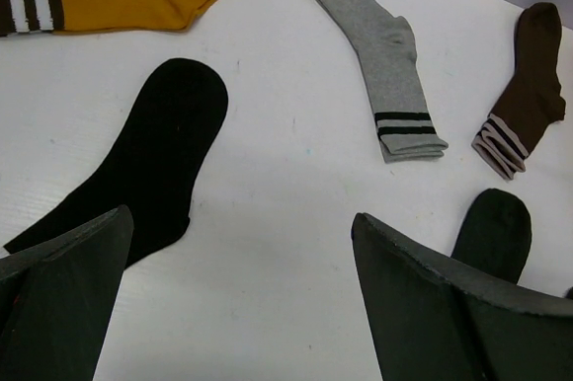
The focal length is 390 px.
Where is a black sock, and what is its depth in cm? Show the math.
Location: (149, 171)
Opposite edges: (97, 168), (176, 240)
Size in the image = √((176 − 97)² + (240 − 168)²) = 107 px
True size ≈ 9.4 cm
Depth = focal length × true size / size in the image = 390 × 9.4 / 107 = 34.3 cm
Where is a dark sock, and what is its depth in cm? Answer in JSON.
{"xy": [496, 233], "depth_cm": 44.6}
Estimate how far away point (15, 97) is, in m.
0.338
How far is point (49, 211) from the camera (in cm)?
32.0
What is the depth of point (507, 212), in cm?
45.8
